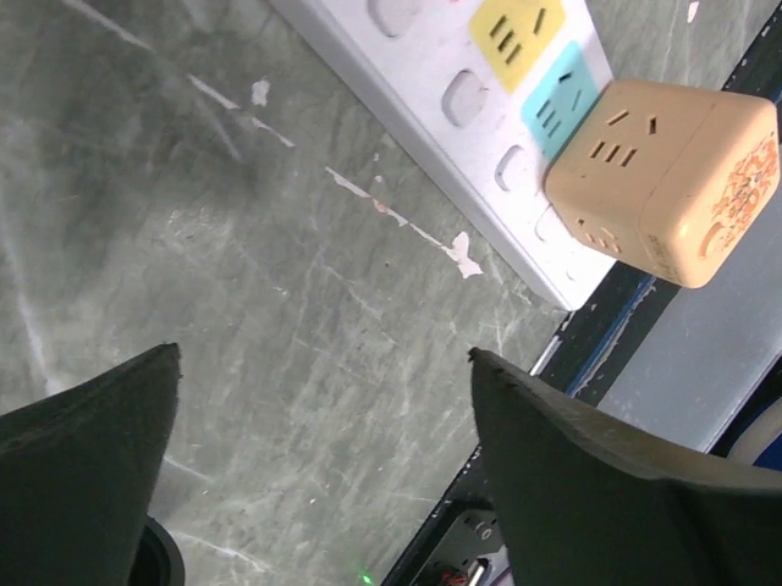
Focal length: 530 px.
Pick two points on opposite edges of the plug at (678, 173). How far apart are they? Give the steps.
Actual size ≈ 7.5 cm
Edge pixels: (591, 112), (751, 224)
Size in the image = √((751 - 591)² + (224 - 112)²) = 195 px
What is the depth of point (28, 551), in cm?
7.9
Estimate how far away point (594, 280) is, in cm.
27.5
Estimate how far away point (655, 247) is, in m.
0.19
